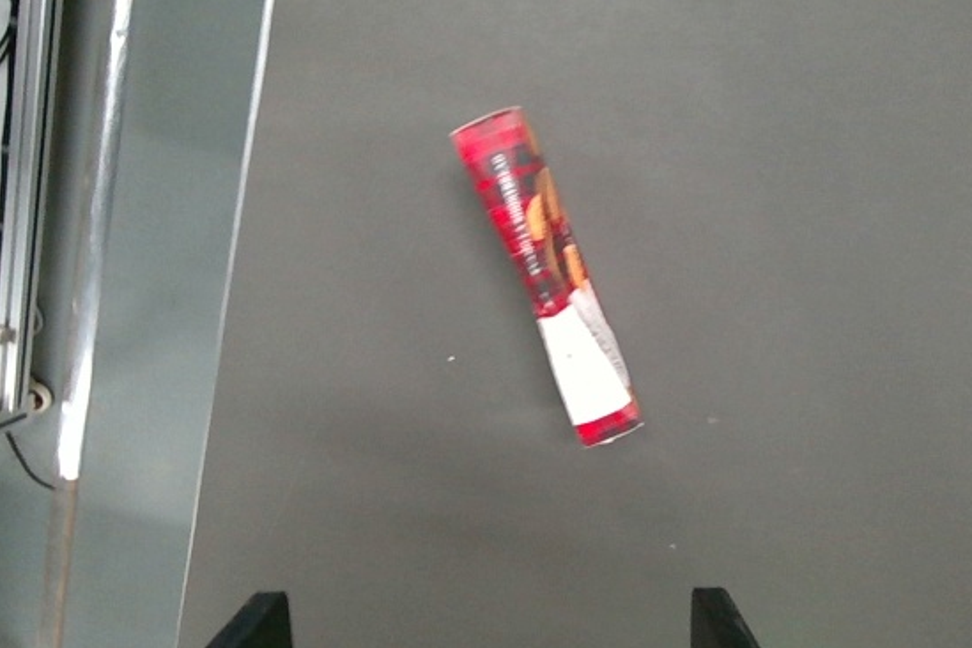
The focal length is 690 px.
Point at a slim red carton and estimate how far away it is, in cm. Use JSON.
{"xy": [547, 277], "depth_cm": 41.5}
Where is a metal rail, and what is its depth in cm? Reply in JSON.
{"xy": [87, 294], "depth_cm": 132.8}
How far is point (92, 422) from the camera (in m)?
1.409
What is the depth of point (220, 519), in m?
0.576
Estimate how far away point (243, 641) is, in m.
0.125
